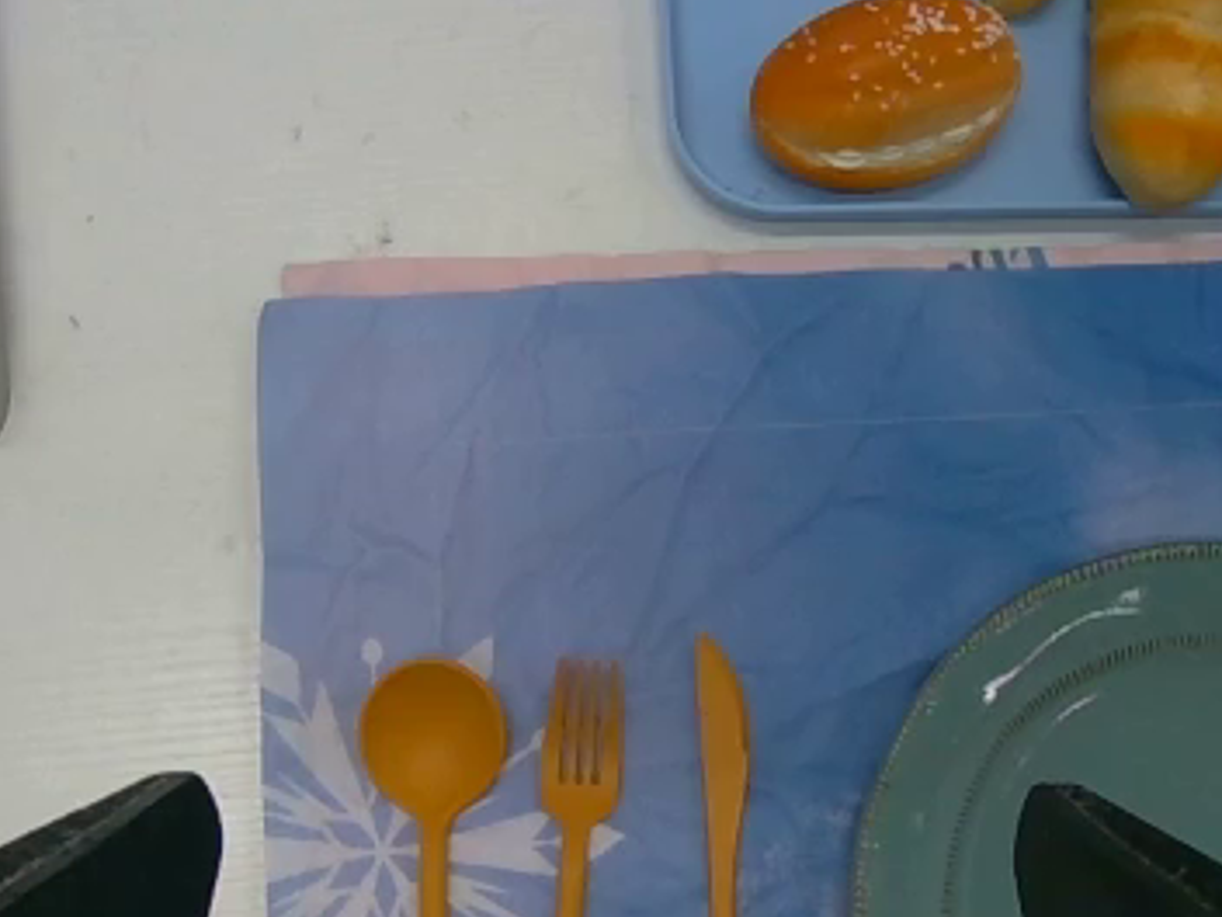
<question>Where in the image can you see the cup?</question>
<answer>Cup not found.</answer>
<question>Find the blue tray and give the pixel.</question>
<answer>(716, 8)</answer>
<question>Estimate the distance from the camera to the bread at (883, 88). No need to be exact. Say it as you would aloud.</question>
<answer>Three hundred ninety millimetres.</answer>
